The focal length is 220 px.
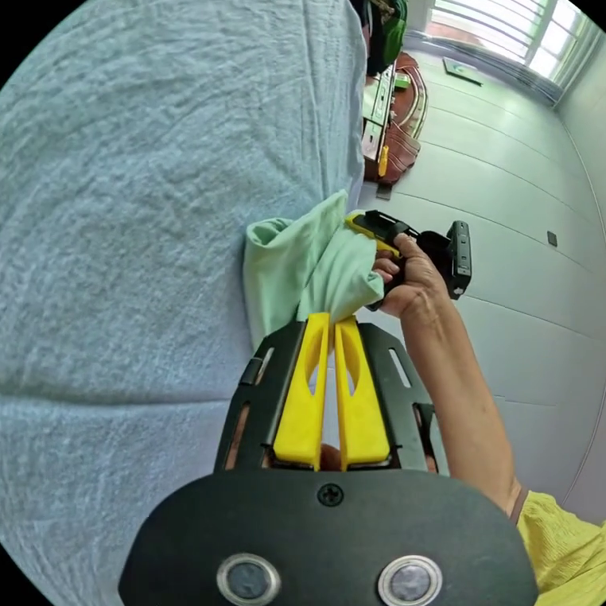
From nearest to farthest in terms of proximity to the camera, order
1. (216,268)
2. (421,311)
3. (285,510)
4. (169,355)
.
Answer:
(285,510) → (169,355) → (216,268) → (421,311)

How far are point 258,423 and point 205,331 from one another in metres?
0.077

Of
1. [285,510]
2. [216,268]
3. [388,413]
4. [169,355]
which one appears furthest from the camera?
[216,268]

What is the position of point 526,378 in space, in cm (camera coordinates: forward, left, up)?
(94.6, -146.6, -47.0)

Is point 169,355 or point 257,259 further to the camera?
point 257,259

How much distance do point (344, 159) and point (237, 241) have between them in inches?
15.52

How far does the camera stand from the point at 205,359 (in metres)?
0.130

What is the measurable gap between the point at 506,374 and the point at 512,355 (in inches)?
4.99

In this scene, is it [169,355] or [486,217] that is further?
[486,217]

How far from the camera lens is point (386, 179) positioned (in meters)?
1.264

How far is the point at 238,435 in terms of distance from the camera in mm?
66

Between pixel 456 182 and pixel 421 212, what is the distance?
432 millimetres

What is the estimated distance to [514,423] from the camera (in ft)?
3.000

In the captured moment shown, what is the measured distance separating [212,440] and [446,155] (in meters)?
2.019

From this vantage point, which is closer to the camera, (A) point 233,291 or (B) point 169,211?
(B) point 169,211

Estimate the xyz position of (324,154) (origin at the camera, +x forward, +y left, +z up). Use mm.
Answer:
(270, -23, 203)

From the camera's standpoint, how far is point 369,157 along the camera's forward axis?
1.134 metres

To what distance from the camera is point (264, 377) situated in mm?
84

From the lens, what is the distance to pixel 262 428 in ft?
0.214

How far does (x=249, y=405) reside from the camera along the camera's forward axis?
75 millimetres

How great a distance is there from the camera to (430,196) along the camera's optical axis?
1.252 meters

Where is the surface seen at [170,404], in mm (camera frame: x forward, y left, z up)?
(101, 72, -52)

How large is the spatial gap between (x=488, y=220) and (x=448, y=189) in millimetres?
356
